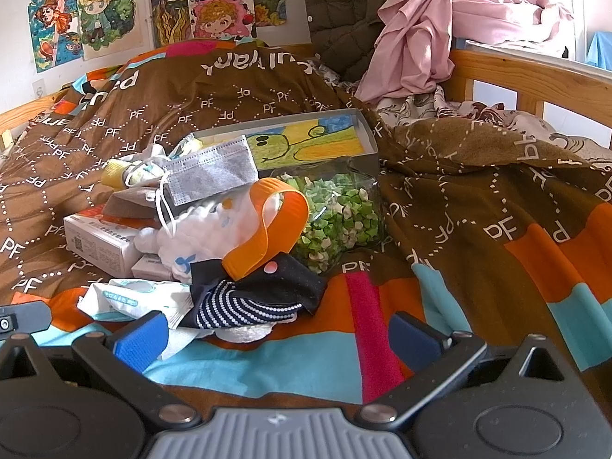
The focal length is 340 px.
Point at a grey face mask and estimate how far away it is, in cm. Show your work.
Pixel: (208, 175)
Edge pixels: (165, 188), (252, 157)
Size in pixels = √((252 - 165)² + (188 - 157)²) = 92 px
Real size ≈ 9.2 cm
Distance from the camera = focal length · real size / size in pixels = 340 · 9.2 / 92 = 34.0 cm
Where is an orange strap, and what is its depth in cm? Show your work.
Pixel: (269, 228)
Edge pixels: (253, 271), (286, 183)
Size in pixels = √((286 - 253)² + (271 - 183)²) = 94 px
Real size ≈ 7.8 cm
Distance from the camera = focal length · real size / size in pixels = 340 · 7.8 / 94 = 28.2 cm
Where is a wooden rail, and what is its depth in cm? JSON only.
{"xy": [552, 79], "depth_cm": 33.4}
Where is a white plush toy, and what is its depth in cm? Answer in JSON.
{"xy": [200, 235], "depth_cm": 32.6}
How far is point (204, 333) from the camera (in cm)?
24.6
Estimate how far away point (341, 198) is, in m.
0.350
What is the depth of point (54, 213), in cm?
44.7
